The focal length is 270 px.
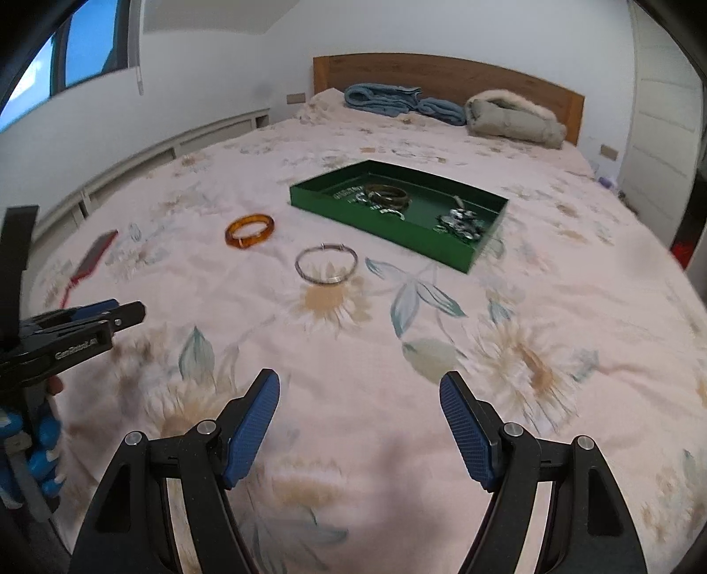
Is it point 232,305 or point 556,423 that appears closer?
point 556,423

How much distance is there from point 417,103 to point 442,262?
4.517ft

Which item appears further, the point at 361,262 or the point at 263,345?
the point at 361,262

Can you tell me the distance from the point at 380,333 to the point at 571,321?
0.700 feet

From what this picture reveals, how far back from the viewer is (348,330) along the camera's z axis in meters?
0.234

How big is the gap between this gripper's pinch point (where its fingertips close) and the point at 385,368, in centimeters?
8.1

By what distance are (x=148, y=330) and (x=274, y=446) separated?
200 millimetres

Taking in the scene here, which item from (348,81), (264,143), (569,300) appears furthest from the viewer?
(348,81)

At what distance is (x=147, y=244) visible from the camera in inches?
14.58

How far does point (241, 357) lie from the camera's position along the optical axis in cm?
21.2

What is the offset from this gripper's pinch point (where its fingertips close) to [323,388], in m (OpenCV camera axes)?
(-0.028, 0.028, 0.064)

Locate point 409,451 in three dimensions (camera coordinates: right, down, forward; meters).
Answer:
(0.033, 0.099, 0.158)

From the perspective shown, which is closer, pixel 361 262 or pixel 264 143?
pixel 361 262

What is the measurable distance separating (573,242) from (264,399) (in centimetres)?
49.8

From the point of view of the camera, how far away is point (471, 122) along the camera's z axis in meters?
1.066

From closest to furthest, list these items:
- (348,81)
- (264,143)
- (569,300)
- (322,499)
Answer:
1. (322,499)
2. (569,300)
3. (264,143)
4. (348,81)

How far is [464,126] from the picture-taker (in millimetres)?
1161

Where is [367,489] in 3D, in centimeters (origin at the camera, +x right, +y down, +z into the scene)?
(0.5, 11.8, 14.0)

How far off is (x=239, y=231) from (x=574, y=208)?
722 mm

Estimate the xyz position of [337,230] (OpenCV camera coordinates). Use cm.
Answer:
(-3.0, -9.5, 35.6)

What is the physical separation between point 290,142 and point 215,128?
1029 mm

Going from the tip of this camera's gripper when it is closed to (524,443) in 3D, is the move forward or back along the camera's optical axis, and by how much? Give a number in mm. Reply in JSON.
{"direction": "back", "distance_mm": 66}

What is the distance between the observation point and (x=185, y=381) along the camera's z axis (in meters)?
0.193

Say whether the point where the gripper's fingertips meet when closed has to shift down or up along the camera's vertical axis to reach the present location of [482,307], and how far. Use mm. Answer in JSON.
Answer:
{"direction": "up", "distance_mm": 30}

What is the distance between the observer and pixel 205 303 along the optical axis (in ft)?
0.855

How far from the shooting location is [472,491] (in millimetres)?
134

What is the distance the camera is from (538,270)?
0.966ft
